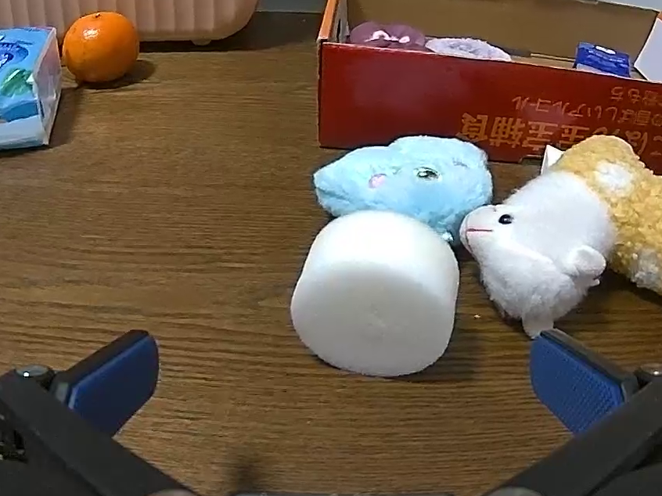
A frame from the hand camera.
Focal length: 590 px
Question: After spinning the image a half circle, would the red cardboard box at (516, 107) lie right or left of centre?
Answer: left

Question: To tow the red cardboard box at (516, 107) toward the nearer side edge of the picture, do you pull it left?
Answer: no

